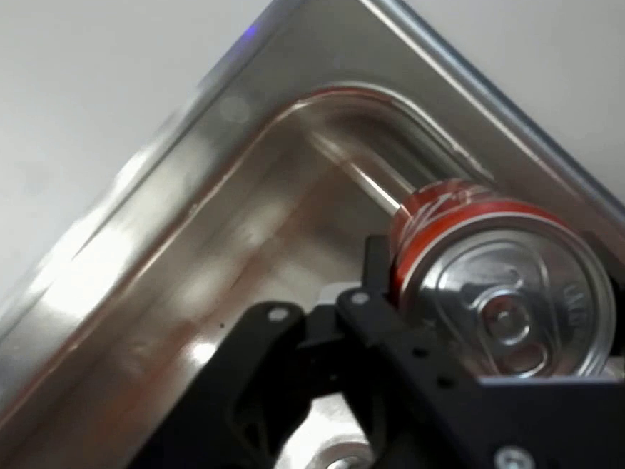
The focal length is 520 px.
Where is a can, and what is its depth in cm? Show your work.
Position in the image: (501, 280)
Edge pixels: (392, 278), (608, 278)
Apparent span = 608 − 392 = 216 px
Real span ≈ 5.8 cm
Depth = focal length × real span ÷ apparent span = 520 × 5.8 ÷ 216 = 14.0 cm
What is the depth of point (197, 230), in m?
0.237
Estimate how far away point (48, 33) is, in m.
0.229
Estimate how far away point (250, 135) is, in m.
0.228
